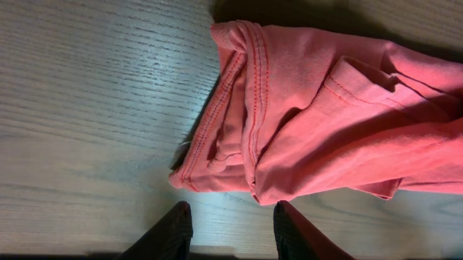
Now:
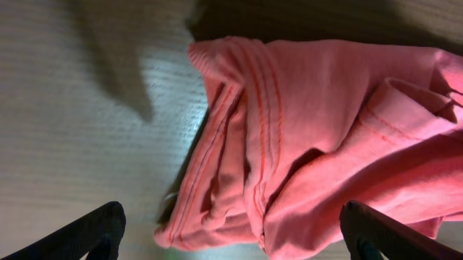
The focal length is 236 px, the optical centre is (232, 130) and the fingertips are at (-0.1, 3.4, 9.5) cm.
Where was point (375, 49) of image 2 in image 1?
[340, 37]
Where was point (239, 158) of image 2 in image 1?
[240, 112]
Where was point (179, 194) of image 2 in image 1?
[192, 141]
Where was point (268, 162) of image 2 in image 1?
[259, 107]
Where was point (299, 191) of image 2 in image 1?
[283, 144]
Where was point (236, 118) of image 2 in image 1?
[239, 81]
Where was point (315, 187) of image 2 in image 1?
[295, 140]
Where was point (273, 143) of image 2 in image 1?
[262, 91]
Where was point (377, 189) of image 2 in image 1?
[344, 148]
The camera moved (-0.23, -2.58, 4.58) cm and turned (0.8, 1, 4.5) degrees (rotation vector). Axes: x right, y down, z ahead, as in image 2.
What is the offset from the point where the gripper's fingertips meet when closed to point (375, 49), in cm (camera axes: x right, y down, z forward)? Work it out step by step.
Match in image 1: (340, 37)
Lens distortion: small
Corrected for the turn = (340, 37) rotated by (-0.8, -1, -4.5) degrees = (327, 34)
Shift in x = 327 - 375 = -48 px
Pixels from centre = 327 - 232 = 95 px
Depth = (focal length * move right - pixels from centre * move ahead) / shift = (236 * (-0.23) - 95 * 4.58) / (-48) = (-54.28 - 435.1) / (-48) = -489.38 / (-48) = 10.2 cm
Right of the camera: about 6.3 cm
Down from the camera: about -3.6 cm
From the fingertips = (right, down, depth) - fingertips = (6.3, -3.6, 10.2) - (-0.1, 3.4, 9.5) = (6.4, -7.0, 0.7) cm
Would the fingertips close on that exact spot? no
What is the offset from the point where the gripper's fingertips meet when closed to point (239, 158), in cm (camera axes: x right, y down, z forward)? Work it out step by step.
Match in image 1: (240, 112)
Lens distortion: small
Corrected for the turn = (240, 112) rotated by (-0.8, -1, -4.5) degrees = (235, 115)
Shift in y = 115 - 158 = -43 px
Pixels from centre = 115 - 130 = -15 px
Depth = (focal length * move down - pixels from centre * move ahead) / shift = (236 * (-2.58) - (-15) * 4.58) / (-43) = (-608.88 - (-68.7)) / (-43) = -540.18 / (-43) = 12.6 cm
Right of the camera = (x - centre x) * depth / focal length = (239 - 232) * 12.6 / 236 = 0.4 cm
Down from the camera = (y - centre y) * depth / focal length = (158 - 130) * 12.6 / 236 = 1.5 cm
From the fingertips = (right, down, depth) - fingertips = (0.4, 1.5, 12.6) - (-0.1, 3.4, 9.5) = (0.5, -1.9, 3.1) cm
Would the fingertips close on that exact spot? no
